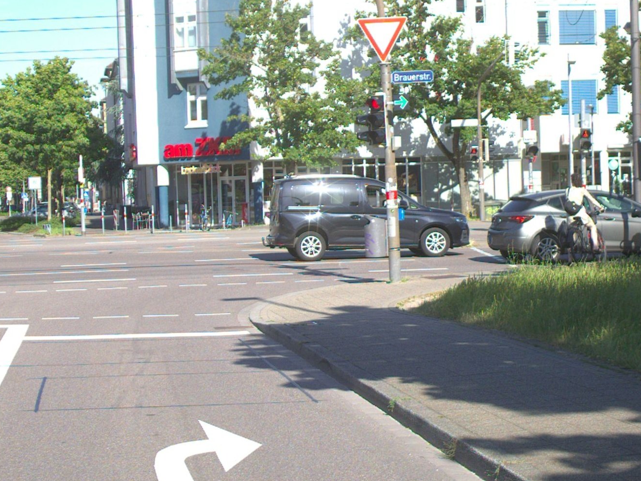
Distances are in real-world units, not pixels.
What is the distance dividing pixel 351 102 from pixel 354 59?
3.44 meters

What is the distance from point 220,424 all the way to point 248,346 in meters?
6.54

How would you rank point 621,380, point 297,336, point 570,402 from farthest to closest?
point 297,336, point 621,380, point 570,402

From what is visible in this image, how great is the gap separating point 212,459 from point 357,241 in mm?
26130

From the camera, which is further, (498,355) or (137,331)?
(137,331)

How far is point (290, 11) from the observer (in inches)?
2643

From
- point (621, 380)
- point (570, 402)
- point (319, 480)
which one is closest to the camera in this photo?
point (319, 480)

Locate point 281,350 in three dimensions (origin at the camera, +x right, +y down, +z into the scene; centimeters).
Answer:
(-41, 114, 1744)

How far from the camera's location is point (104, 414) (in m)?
12.4

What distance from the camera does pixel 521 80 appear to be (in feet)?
229

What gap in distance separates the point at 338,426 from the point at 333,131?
53.6 meters

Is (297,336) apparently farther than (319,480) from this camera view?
Yes

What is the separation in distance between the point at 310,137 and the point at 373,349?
166 feet

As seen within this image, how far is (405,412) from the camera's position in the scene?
11.8 metres

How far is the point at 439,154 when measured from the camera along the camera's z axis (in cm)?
7806

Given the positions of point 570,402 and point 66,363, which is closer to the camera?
point 570,402

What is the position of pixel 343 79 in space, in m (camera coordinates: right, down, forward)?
(0.90, -6.35, 66.10)

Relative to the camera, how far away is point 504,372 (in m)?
13.2

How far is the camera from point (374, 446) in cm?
1056

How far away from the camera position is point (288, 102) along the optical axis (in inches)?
2527

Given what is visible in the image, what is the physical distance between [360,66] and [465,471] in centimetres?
6757

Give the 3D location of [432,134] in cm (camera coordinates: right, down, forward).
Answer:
(527, -492, 7803)

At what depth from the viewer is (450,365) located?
14.0 metres
